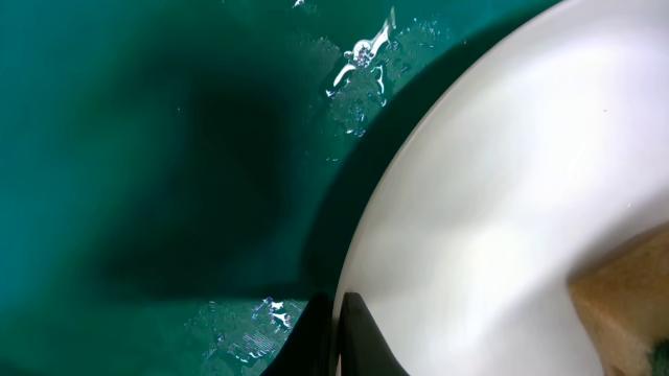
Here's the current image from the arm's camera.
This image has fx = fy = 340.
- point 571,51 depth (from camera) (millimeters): 97
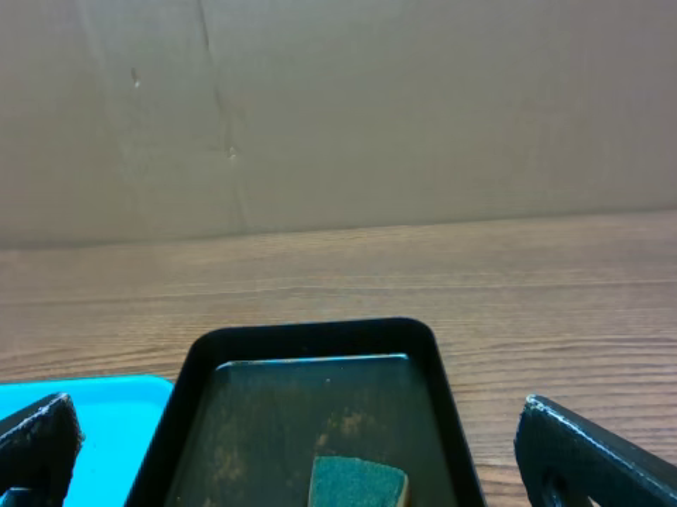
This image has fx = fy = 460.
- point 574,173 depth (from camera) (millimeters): 594
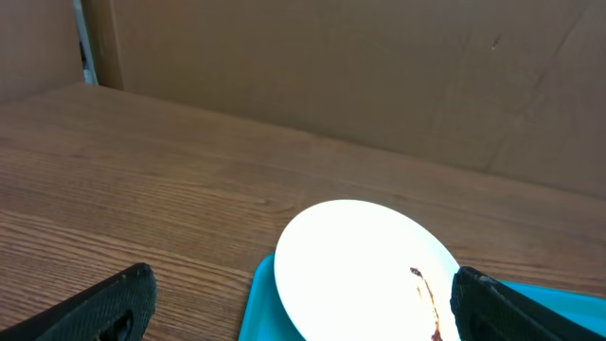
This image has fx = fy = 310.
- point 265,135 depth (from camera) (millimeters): 565
